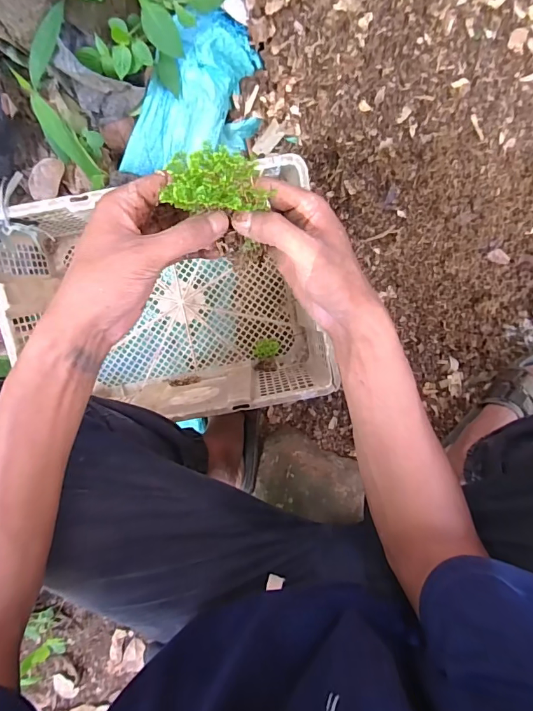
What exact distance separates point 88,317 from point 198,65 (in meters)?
0.544

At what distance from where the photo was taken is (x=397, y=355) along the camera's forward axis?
1.161 ft

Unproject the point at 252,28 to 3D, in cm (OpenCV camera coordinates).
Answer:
(-2.3, -52.2, 66.7)

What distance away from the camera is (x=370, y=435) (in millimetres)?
392

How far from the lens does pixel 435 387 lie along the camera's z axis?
0.759 meters

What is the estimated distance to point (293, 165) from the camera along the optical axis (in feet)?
1.940

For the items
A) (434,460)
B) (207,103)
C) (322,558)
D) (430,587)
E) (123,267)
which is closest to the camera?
(123,267)

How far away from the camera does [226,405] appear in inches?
25.40

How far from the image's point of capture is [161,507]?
0.435 m

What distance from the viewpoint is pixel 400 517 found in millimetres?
388

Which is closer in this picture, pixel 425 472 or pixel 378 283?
pixel 425 472

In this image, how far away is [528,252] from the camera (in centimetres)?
69.1

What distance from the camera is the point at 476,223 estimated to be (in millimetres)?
636

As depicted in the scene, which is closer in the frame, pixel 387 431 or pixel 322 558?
pixel 387 431

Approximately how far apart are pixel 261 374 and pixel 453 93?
514mm

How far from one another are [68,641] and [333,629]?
85.0 centimetres

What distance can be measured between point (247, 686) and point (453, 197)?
0.650 m

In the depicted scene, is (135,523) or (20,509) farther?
(135,523)

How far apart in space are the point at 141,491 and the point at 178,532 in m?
0.064

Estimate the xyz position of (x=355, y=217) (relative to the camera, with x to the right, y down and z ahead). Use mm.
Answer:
(150, -233, 709)

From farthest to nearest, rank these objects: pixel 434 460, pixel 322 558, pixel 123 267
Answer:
pixel 322 558
pixel 434 460
pixel 123 267

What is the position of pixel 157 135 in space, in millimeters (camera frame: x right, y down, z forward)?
(-185, -373, 710)

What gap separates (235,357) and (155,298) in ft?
0.597
